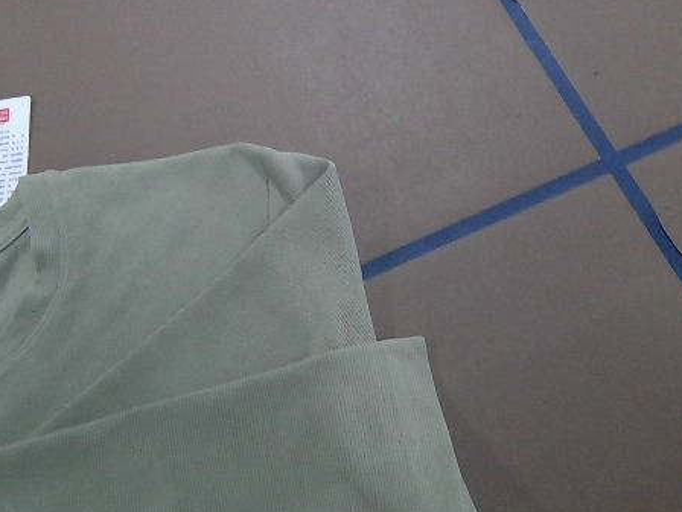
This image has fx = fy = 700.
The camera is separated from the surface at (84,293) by 42 centimetres.
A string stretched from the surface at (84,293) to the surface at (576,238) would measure 29 centimetres.
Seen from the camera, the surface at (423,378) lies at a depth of 39 centimetres.
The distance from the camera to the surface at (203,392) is 40 centimetres.
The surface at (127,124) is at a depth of 46 centimetres.
